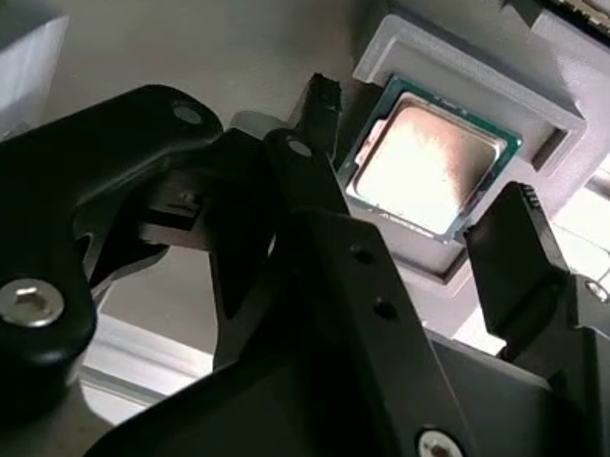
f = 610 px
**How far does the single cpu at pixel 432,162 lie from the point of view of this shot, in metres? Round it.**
0.15

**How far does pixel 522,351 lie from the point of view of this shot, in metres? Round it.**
0.11

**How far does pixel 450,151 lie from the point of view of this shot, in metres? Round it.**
0.15

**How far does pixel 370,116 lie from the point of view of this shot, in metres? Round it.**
0.15

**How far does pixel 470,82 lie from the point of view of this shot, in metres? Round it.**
0.14

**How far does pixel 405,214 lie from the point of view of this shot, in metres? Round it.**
0.16

